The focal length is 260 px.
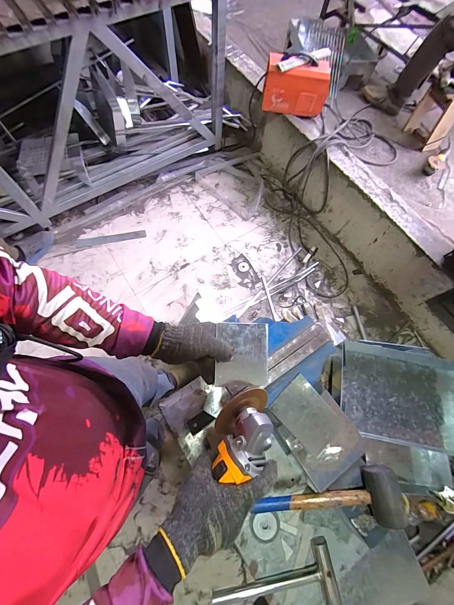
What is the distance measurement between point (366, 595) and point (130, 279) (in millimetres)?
1721

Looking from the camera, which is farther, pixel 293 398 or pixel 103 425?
pixel 293 398

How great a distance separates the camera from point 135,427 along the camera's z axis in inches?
17.44

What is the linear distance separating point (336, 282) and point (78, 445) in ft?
4.830

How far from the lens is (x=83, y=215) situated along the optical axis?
154.3 centimetres

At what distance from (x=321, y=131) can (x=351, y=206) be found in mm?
418

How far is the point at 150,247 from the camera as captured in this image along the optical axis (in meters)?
1.529

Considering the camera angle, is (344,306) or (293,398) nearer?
(293,398)

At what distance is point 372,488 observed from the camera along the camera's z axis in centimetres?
52.5

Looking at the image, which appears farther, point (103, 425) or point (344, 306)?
point (344, 306)

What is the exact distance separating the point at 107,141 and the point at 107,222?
1.446 feet

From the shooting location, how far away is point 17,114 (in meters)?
1.678

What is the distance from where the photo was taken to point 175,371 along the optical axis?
1.238 meters

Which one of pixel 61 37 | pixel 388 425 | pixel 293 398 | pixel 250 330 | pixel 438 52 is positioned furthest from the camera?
pixel 438 52

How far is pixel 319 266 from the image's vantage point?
4.957 ft

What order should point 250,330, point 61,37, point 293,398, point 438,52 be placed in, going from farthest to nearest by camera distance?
point 438,52 → point 61,37 → point 293,398 → point 250,330

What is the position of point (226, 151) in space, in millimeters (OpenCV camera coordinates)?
(-4, -1014, 1733)

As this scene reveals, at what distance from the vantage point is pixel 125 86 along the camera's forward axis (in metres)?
1.509

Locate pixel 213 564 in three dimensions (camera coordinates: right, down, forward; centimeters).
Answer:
(-5.3, 106.8, 105.0)

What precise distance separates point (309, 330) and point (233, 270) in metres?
0.976

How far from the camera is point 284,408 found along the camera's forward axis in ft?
1.769

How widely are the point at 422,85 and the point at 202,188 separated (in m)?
1.428

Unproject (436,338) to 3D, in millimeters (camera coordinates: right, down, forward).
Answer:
(1069, 186, 1319)
